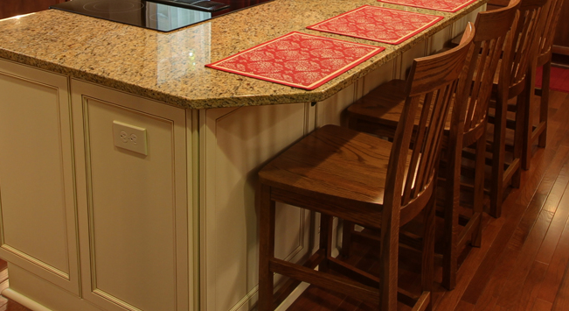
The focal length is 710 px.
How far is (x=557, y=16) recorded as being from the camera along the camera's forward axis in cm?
347

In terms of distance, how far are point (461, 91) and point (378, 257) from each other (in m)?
0.83

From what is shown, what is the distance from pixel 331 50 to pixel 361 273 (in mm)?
792

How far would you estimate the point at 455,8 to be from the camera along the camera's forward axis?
2.79 m

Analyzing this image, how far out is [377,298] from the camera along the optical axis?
2.01 metres

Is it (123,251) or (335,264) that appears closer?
(123,251)

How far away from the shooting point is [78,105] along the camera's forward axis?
6.61 feet

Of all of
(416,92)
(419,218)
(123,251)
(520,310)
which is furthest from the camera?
(419,218)

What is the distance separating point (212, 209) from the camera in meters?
1.94

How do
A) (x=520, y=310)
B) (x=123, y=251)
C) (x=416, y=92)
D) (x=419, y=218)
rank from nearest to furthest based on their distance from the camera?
1. (x=416, y=92)
2. (x=123, y=251)
3. (x=520, y=310)
4. (x=419, y=218)

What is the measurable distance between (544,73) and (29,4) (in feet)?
9.29

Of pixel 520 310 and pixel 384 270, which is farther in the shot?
pixel 520 310

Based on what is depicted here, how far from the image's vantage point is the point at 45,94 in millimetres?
2092

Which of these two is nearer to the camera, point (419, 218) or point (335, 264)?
point (335, 264)

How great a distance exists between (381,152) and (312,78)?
418mm

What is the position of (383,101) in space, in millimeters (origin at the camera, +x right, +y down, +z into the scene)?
(371, -203, 2653)

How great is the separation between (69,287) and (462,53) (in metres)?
1.43

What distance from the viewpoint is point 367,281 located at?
2.56 m

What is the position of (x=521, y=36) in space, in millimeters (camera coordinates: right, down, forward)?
(1008, -506, 2991)

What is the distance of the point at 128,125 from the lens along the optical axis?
1.92 metres

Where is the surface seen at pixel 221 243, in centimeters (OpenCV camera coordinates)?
(-18, 25, 202)

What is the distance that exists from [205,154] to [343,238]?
42.8 inches

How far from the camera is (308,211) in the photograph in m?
2.54
